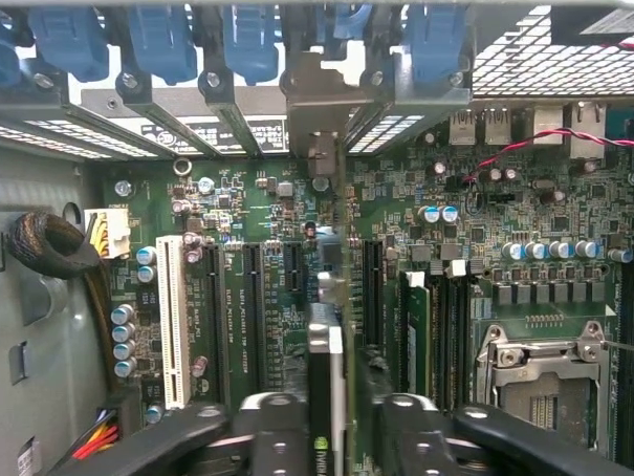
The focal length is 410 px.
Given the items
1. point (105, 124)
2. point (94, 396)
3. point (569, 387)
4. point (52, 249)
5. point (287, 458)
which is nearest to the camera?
point (287, 458)

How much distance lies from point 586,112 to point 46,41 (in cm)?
20.8

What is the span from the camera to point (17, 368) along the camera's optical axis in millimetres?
152

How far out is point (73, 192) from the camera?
19.5cm

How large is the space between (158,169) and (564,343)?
0.770ft

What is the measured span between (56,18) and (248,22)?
41 mm

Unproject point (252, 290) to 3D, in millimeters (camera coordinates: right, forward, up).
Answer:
(-34, 213, -27)

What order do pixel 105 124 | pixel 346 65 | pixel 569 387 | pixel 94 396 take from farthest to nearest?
1. pixel 569 387
2. pixel 94 396
3. pixel 105 124
4. pixel 346 65

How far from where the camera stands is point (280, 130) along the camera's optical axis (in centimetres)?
20.9

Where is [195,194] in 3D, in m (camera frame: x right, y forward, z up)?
(-0.062, 0.211, 0.022)

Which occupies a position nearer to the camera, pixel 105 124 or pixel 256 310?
pixel 105 124

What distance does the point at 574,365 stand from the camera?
0.733ft

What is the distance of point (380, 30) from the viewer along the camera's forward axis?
10.1 centimetres

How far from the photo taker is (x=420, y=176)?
0.709 ft

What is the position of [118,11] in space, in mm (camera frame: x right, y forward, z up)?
(-45, 93, 52)

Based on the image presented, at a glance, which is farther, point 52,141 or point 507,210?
point 507,210

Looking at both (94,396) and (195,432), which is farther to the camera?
(94,396)

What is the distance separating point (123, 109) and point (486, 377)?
208 mm

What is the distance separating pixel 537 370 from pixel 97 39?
0.24m

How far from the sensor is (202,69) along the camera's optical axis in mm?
100

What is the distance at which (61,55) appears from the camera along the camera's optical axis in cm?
9.0

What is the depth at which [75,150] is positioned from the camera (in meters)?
0.17

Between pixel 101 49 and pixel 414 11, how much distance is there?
72mm
